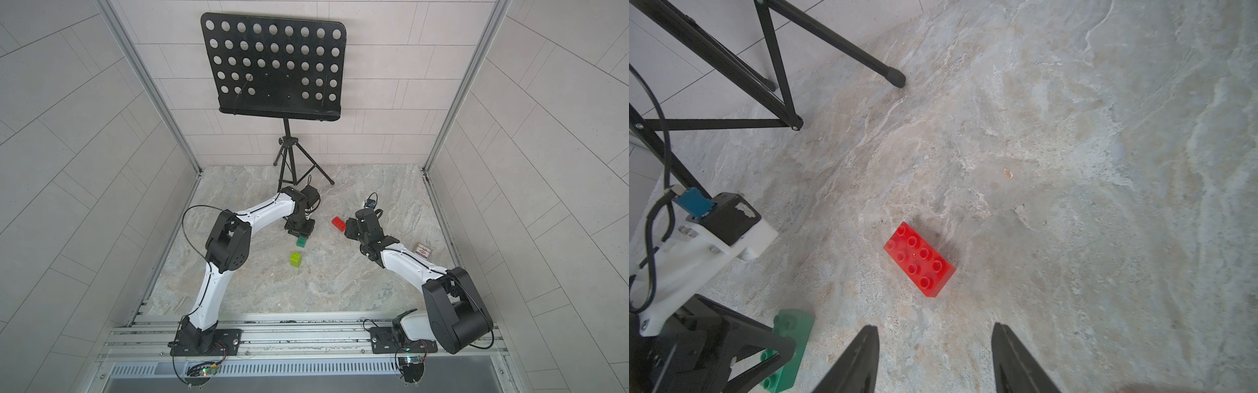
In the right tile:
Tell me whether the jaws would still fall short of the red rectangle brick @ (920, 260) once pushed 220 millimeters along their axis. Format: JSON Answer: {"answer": false}
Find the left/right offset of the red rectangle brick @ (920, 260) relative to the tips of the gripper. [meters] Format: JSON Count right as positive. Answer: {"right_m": -0.014}
